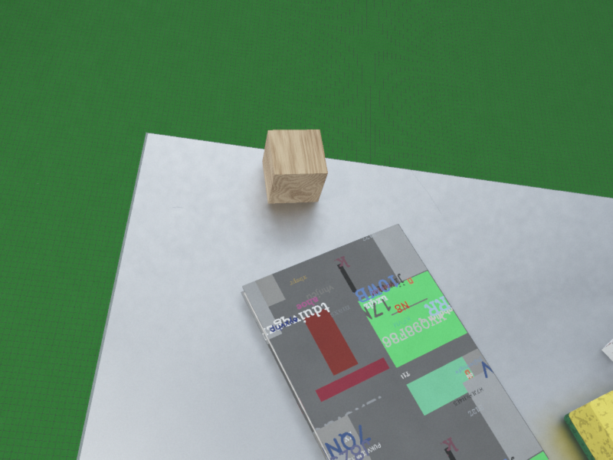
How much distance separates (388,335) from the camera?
466mm

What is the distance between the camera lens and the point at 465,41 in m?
2.02

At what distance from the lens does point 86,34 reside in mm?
1781

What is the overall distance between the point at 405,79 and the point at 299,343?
155.4 centimetres

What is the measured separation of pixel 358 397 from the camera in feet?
1.45

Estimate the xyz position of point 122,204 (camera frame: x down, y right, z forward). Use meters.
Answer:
(-0.059, -0.423, 1.549)

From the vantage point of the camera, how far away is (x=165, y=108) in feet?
5.59

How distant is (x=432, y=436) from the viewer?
0.44 metres

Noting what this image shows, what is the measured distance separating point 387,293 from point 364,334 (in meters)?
0.04

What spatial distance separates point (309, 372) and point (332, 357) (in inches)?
0.76

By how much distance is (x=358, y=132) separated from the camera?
177.2 centimetres

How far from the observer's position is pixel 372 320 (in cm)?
47.0

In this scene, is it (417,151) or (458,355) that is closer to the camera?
(458,355)

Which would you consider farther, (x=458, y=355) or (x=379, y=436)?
(x=458, y=355)

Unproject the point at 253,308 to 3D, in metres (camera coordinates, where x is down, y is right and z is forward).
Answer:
(0.054, -0.036, 0.460)

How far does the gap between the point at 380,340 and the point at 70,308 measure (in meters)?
1.09

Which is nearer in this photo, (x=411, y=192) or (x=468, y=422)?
(x=468, y=422)
